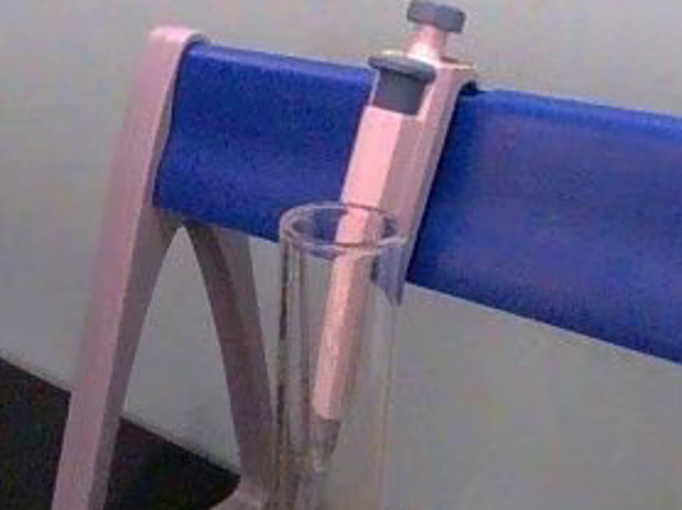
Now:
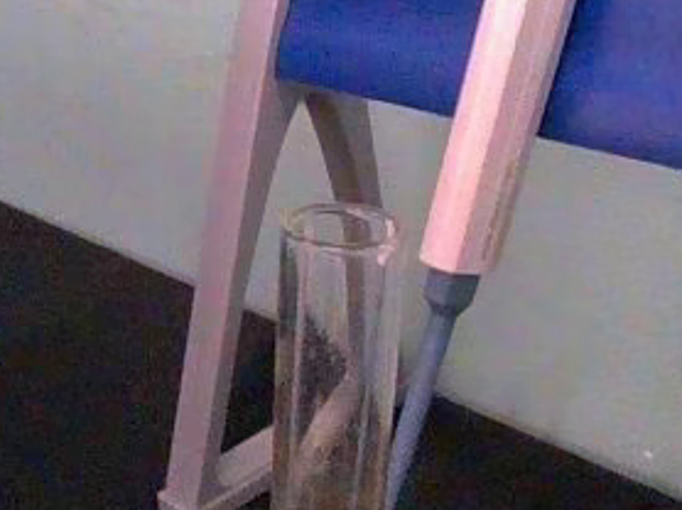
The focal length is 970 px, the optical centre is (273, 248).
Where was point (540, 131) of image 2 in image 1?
[409, 276]
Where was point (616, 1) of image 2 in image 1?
[479, 154]
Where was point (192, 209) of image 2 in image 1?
[73, 318]
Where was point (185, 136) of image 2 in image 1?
[68, 245]
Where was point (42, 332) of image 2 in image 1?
out of view
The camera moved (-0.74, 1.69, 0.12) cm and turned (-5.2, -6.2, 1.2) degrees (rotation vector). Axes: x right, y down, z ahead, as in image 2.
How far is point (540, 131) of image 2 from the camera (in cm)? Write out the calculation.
In image 1: (409, 276)
Lens distortion: small
With the camera's turn undone = (409, 276) rotated by (5.2, 6.2, -1.2) degrees = (518, 183)
Disparity in y = 183 − 131 = 52 px
Pixels from centre = 183 − 248 = -65 px
Depth = (focal length × move down − pixels from centre × move ahead) ÷ disparity = (970 × 1.69 − (-65) × 0.12) ÷ 52 = (1639.3 − (-7.8)) ÷ 52 = 1647.1 ÷ 52 = 31.7 cm
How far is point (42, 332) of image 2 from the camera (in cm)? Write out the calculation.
In image 1: out of view, so can't triangulate
Depth ≈ 61.6 cm
